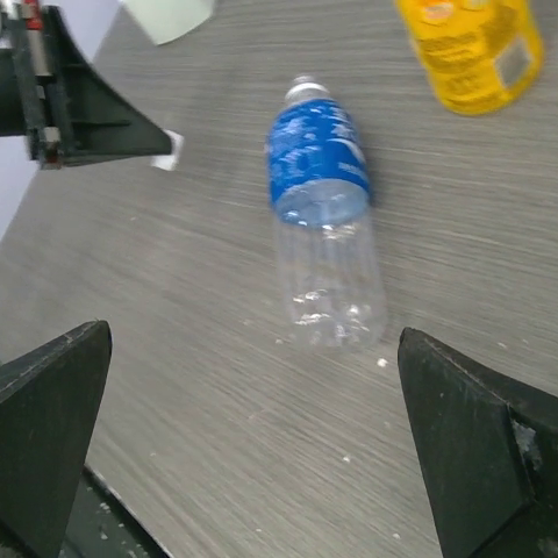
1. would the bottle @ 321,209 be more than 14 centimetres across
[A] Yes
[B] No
B
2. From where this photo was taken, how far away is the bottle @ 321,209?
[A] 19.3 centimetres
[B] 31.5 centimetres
B
